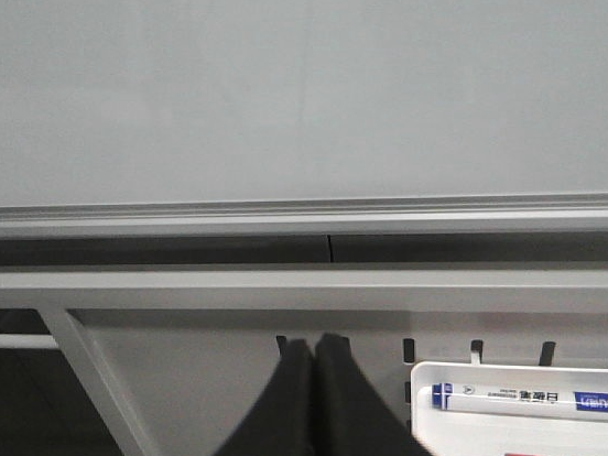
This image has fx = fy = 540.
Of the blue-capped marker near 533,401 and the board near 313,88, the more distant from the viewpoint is the blue-capped marker.
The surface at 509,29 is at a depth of 0.201 m.
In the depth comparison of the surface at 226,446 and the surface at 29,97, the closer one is the surface at 226,446.
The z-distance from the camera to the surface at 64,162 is 0.269 m.
